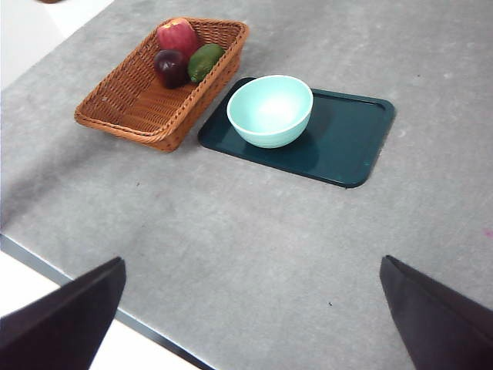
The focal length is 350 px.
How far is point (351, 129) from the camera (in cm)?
49.5
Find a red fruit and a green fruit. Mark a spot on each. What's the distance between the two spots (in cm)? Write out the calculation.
Red fruit: pixel (178, 35), depth ~ 61.0 cm
Green fruit: pixel (204, 61), depth ~ 57.4 cm
Offset in the image plane ~ 7.7 cm
Depth offset = 61.0 - 57.4 = 3.6 cm
Distance = sqrt(offset in the image plane**2 + depth offset**2) = sqrt(7.7**2 + 3.6**2) = 8.5 cm
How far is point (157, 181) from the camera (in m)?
0.514
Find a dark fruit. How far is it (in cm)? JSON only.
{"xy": [171, 67], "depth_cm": 57.9}
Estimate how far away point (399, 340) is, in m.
0.333
